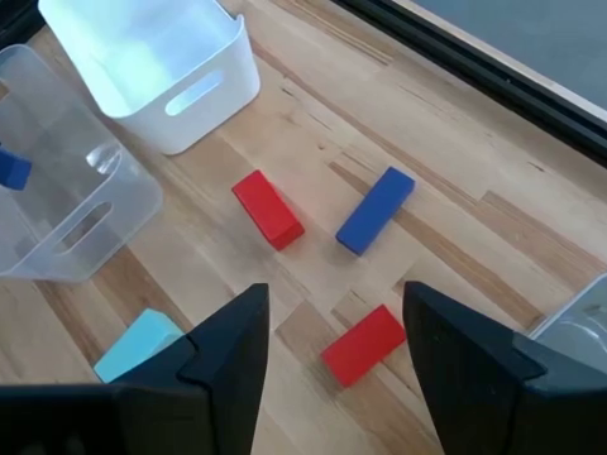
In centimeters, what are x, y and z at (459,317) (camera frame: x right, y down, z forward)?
(3.1, 1.8, 8.2)

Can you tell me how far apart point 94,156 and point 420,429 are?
39.0 cm

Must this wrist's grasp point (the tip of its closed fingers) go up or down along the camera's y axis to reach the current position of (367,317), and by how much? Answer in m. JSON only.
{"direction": "down", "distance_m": 0.048}

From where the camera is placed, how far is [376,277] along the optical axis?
329 mm

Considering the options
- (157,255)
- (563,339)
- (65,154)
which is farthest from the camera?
(65,154)

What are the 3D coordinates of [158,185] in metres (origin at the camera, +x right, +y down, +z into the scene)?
(-0.139, -0.041, 0.393)

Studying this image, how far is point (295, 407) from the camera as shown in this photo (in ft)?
1.012

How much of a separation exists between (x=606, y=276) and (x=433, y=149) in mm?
170

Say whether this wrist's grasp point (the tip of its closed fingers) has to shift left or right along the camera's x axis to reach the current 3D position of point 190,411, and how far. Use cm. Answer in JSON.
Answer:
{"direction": "left", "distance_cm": 2.5}

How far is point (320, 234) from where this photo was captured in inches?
13.72

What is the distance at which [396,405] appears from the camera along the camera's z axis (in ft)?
0.974

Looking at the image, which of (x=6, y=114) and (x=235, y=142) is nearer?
(x=235, y=142)

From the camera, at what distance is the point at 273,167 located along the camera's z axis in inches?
14.83

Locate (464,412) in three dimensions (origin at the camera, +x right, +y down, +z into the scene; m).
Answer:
(0.029, 0.034, 0.074)

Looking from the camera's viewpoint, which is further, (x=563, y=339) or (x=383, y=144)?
(x=383, y=144)

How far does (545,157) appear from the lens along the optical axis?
334mm

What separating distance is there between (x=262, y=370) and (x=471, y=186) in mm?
293

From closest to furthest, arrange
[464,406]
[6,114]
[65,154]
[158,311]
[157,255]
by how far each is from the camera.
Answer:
[464,406] < [158,311] < [157,255] < [65,154] < [6,114]

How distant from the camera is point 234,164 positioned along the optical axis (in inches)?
15.17

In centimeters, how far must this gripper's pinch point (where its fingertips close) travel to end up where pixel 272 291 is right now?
23.6

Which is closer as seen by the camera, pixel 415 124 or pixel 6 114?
pixel 415 124

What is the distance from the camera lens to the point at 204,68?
32.9 centimetres

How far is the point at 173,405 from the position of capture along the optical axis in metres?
0.048

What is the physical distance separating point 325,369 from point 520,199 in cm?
20.6

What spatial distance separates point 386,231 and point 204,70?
0.198 m

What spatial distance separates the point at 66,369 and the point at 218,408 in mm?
357

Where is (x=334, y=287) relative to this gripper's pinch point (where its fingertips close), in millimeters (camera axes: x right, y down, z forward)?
(15, 30, 223)
